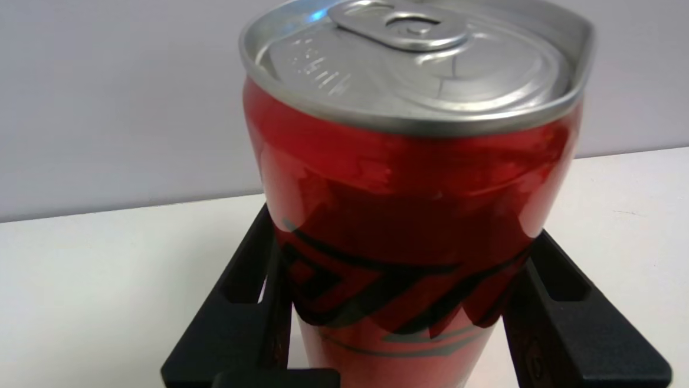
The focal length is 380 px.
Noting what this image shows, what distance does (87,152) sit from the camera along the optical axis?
23.7cm

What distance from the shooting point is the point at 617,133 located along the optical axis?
282mm

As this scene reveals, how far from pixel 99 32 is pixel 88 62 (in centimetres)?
1.9

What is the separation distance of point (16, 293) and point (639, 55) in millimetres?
408

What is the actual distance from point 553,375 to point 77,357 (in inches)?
8.48

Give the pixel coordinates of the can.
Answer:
[412, 179]

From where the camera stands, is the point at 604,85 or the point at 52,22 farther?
the point at 604,85

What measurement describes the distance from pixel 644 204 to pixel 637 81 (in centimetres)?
8.4

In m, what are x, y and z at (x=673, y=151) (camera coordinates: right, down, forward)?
(0.263, -0.034, 0.294)

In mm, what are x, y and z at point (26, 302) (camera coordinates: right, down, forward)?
(-178, 61, 215)

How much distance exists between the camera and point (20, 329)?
0.203 meters

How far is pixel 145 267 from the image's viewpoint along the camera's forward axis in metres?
0.230

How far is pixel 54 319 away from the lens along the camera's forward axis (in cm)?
20.6

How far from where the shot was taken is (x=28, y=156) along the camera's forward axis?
0.765 ft

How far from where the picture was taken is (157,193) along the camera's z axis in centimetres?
26.4

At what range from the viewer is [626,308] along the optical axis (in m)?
0.197

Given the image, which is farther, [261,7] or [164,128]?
[164,128]
